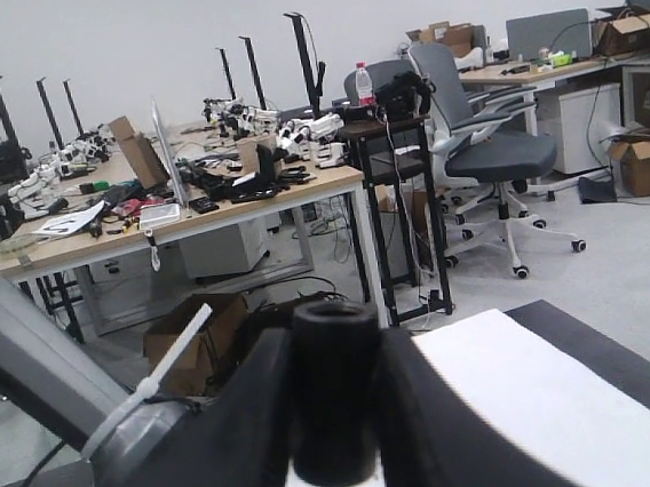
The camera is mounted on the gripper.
Question: Is the point at (367, 245) nearer the camera than the point at (625, 18), or is it the reverse?
Answer: point at (367, 245)

Question: If I'm looking through this camera, how far away is the point at (18, 46)? Use meters.
Answer: 3.65

Question: Please give distance of the point at (367, 245) from the point at (391, 215). Use meters.
Answer: 0.56

